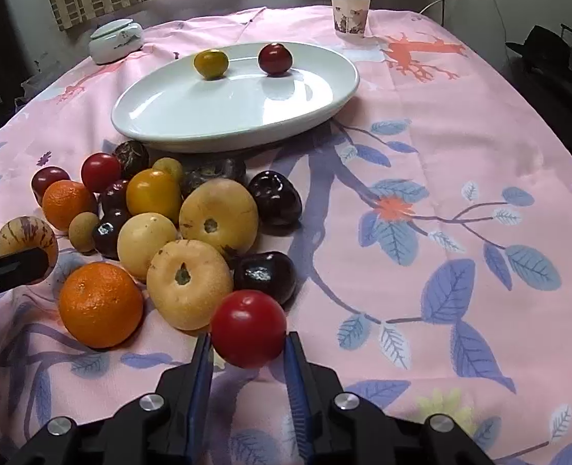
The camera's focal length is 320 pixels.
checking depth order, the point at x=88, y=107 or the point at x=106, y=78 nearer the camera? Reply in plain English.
Comparing the point at x=88, y=107 and the point at x=106, y=78, the smaller distance from the camera belongs to the point at x=88, y=107.
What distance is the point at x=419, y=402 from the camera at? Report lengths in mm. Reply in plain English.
The point at x=419, y=402 is at a depth of 106 millimetres.
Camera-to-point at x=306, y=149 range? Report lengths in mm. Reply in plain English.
Measured from the camera, the point at x=306, y=149 is 251 millimetres away.
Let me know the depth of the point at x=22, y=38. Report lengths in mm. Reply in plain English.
The camera sees the point at x=22, y=38 at a depth of 1012 millimetres.
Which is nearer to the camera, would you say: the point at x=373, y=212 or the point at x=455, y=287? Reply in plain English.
Of the point at x=373, y=212 and the point at x=455, y=287, the one in front from the camera's view is the point at x=455, y=287.
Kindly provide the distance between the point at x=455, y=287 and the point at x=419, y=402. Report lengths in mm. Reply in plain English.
Going straight from the point at x=455, y=287 to the point at x=419, y=402 covers 74 millimetres.
